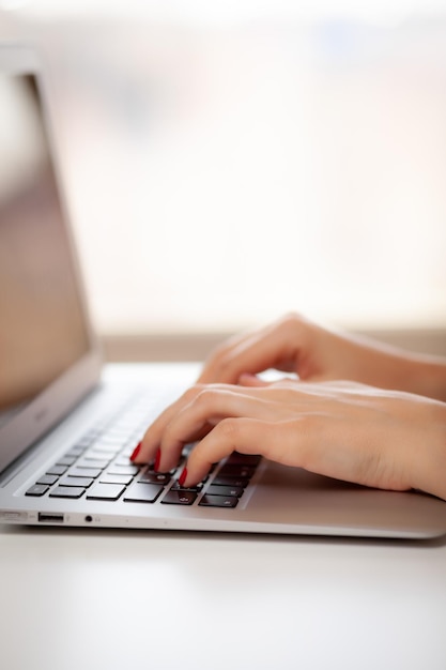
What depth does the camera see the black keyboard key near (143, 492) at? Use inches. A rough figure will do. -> 26
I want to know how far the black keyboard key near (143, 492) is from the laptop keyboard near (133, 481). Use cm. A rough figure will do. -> 2
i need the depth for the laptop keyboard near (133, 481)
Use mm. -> 677
